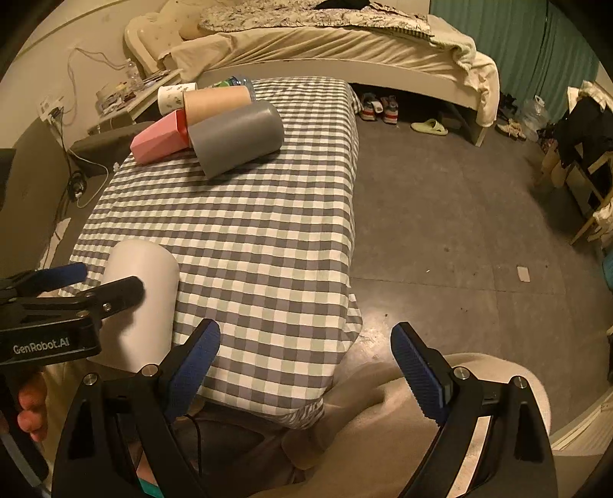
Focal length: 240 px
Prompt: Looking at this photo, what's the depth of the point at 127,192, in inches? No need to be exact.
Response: Approx. 11in

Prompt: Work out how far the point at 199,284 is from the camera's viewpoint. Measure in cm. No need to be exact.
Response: Approx. 20cm

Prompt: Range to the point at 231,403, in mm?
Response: Approx. 149mm

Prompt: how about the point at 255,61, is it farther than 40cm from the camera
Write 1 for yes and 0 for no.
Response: 1

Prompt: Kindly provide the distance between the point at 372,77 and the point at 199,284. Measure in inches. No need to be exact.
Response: Approx. 49in

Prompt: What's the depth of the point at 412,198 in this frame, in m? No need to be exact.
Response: Approx. 0.89m

